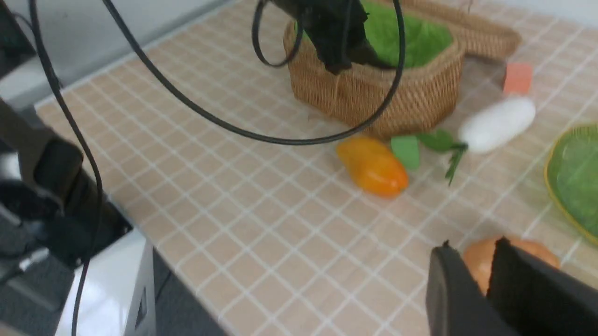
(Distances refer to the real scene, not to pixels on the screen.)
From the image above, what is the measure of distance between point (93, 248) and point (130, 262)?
0.168 feet

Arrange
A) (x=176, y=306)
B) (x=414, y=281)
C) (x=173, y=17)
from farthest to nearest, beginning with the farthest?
1. (x=176, y=306)
2. (x=173, y=17)
3. (x=414, y=281)

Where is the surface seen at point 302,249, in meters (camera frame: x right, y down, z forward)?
(-0.007, 0.093, 0.527)

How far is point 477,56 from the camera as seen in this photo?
0.741m

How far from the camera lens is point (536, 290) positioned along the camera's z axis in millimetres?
98

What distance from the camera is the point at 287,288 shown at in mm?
494

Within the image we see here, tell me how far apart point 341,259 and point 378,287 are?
55 millimetres

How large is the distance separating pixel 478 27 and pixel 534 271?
76.3cm

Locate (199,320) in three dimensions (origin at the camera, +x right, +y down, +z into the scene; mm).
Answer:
(-360, 479, 1405)

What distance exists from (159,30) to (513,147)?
2.780 ft

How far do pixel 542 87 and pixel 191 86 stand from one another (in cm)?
60.5

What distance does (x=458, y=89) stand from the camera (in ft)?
2.056

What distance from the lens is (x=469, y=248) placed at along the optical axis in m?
0.452

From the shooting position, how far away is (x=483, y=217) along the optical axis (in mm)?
521

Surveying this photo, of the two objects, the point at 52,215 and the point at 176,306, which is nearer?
the point at 52,215

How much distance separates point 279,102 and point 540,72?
0.430 m

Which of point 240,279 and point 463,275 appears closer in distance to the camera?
point 463,275

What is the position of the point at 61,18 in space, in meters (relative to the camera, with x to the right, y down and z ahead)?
(-0.611, -0.390, 1.055)

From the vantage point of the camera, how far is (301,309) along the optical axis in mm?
474

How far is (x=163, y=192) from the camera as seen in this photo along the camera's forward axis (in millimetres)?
629

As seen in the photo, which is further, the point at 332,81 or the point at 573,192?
the point at 332,81

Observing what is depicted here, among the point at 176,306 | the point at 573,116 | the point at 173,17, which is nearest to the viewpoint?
the point at 573,116

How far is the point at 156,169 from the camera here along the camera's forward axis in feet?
2.180
